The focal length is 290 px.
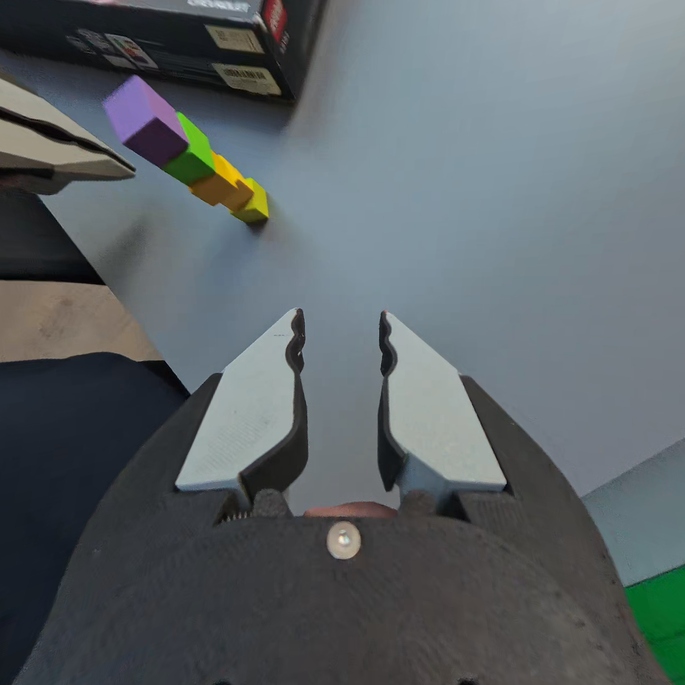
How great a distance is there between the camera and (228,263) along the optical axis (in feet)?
0.93

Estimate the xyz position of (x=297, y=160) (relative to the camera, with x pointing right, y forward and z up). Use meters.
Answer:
(-0.041, 0.260, 0.165)

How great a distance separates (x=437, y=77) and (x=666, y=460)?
39.3 cm

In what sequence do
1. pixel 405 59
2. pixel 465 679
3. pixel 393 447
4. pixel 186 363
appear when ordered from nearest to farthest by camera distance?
pixel 465 679 < pixel 393 447 < pixel 405 59 < pixel 186 363

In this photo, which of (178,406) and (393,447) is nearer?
(393,447)

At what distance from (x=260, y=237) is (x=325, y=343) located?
0.388 ft

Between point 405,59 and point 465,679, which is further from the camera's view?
point 405,59

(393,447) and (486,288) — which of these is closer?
(393,447)

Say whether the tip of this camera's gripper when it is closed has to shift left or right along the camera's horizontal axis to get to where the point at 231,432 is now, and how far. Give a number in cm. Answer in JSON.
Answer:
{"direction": "left", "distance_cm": 2.8}

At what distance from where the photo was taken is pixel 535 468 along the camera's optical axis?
0.216ft

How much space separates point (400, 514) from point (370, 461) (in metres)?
0.22

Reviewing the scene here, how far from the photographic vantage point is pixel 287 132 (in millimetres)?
261

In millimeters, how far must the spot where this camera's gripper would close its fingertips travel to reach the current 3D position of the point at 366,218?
138

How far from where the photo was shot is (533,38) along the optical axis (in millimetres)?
215

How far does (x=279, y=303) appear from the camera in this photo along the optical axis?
27.4 cm

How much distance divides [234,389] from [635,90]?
329 millimetres

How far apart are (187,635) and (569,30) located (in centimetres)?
36.8

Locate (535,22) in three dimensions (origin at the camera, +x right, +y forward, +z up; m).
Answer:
(0.144, 0.214, 0.238)

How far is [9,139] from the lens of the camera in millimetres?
192

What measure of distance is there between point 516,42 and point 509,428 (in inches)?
11.81

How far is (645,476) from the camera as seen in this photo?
270 millimetres

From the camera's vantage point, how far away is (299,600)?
0.04 metres

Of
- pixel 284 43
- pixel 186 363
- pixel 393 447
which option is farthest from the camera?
pixel 186 363

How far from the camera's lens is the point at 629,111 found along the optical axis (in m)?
0.20

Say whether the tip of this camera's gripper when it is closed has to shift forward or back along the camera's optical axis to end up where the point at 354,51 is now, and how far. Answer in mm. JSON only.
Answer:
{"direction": "forward", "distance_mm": 90}

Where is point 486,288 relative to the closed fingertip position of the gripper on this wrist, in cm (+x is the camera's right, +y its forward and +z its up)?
(11.7, 8.1, 3.0)

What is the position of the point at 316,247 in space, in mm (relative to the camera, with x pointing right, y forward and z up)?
(-24, 262, 87)
